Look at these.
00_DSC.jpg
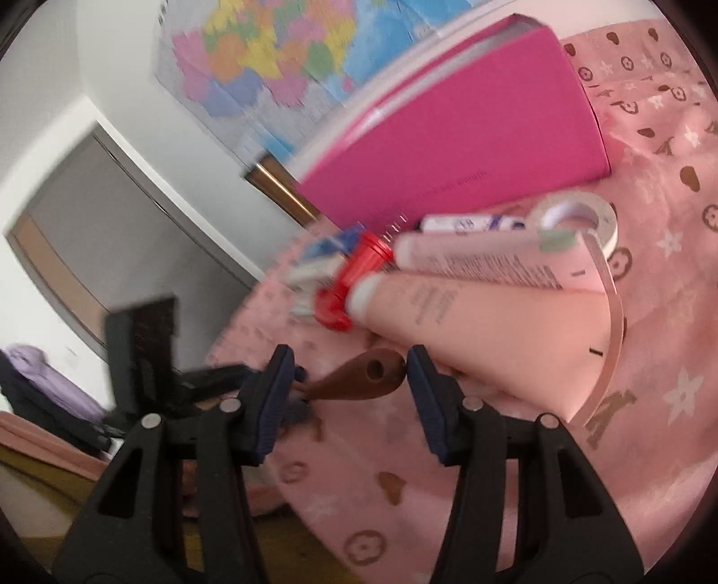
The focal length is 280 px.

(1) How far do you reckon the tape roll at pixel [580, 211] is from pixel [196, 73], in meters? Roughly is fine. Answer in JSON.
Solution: {"value_m": 0.87}
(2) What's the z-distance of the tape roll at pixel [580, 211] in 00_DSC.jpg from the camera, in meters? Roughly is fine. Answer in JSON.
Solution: {"value_m": 0.12}
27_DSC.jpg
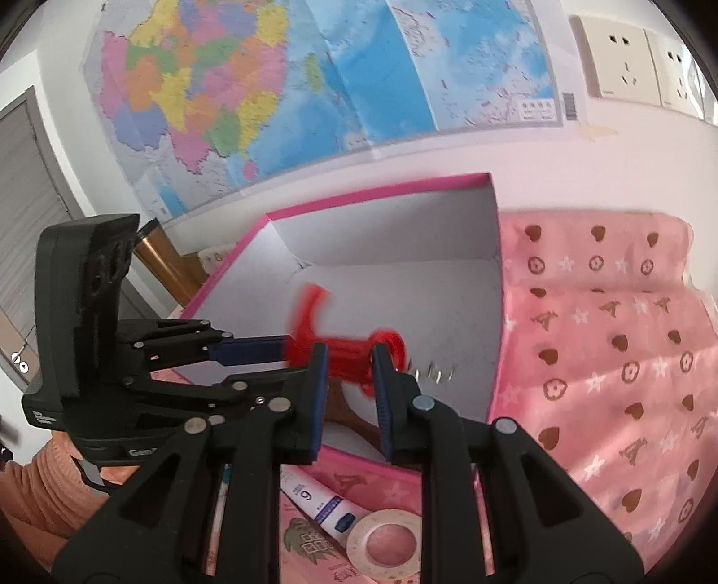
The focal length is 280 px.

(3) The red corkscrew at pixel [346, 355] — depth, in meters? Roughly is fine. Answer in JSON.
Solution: {"value_m": 0.13}
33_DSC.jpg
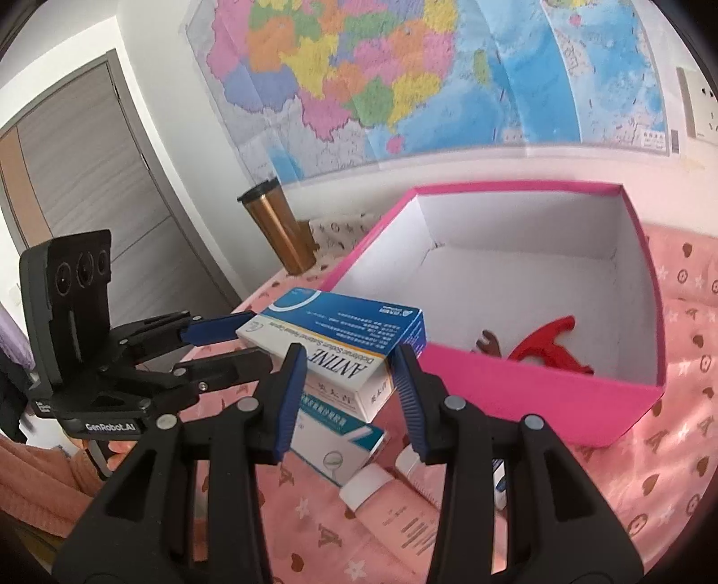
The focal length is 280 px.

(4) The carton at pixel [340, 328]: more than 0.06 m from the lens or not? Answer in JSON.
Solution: {"value": true}
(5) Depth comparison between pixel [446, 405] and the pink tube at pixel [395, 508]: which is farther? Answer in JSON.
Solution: {"value": "pink tube at pixel [395, 508]"}
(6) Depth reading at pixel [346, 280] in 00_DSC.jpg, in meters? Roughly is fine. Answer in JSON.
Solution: {"value_m": 0.21}
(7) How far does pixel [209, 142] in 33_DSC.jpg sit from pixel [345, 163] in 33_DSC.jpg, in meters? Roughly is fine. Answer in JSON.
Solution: {"value_m": 0.60}
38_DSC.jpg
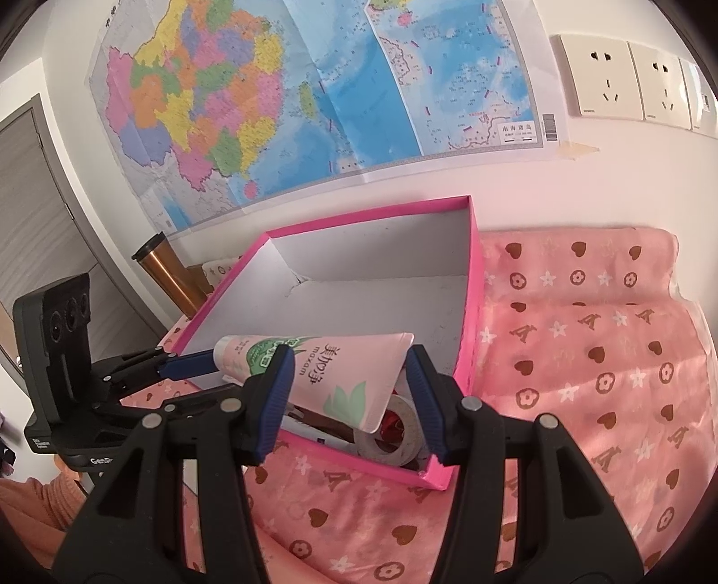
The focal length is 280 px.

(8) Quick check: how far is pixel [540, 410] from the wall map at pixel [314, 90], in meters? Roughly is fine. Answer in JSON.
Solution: {"value_m": 0.38}
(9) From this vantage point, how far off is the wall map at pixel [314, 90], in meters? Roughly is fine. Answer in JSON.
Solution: {"value_m": 0.26}
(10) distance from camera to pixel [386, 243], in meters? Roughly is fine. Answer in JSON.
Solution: {"value_m": 0.32}
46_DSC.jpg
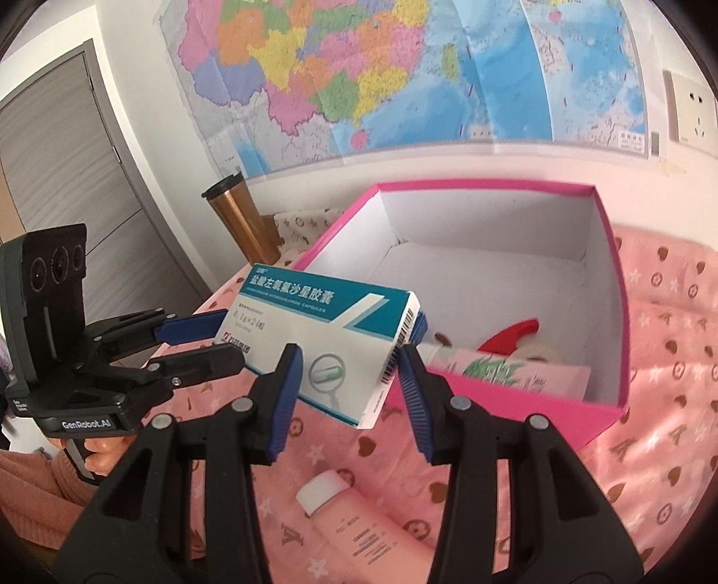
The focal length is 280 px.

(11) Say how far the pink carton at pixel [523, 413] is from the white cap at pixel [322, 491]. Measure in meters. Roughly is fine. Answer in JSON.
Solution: {"value_m": 0.15}
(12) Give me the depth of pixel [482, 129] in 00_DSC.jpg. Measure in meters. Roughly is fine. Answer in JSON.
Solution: {"value_m": 0.14}
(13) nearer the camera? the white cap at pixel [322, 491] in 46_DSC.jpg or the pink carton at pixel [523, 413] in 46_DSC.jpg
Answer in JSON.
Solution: {"value": "pink carton"}
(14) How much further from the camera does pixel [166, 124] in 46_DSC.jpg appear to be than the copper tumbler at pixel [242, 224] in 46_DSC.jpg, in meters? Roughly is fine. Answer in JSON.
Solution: {"value_m": 0.21}
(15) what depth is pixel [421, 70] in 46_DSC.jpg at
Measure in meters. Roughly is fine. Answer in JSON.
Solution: {"value_m": 0.25}
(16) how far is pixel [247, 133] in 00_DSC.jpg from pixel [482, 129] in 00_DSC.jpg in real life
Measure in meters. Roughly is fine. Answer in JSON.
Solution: {"value_m": 0.71}
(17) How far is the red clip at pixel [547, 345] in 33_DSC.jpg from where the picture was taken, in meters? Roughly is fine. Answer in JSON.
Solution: {"value_m": 0.20}
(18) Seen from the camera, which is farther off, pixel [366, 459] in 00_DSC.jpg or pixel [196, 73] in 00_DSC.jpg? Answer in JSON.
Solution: {"value": "pixel [196, 73] in 00_DSC.jpg"}
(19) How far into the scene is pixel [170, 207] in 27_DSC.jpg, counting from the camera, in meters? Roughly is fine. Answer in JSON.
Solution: {"value_m": 0.55}
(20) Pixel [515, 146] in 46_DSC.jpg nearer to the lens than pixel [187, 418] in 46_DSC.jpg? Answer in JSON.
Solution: {"value": true}
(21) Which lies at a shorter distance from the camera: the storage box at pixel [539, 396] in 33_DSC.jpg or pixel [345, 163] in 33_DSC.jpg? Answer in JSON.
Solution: {"value": "storage box at pixel [539, 396] in 33_DSC.jpg"}
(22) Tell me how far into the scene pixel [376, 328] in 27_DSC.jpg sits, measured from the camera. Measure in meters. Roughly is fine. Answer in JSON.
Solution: {"value_m": 0.28}
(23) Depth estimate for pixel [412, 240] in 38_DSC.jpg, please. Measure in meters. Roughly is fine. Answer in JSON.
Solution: {"value_m": 0.30}
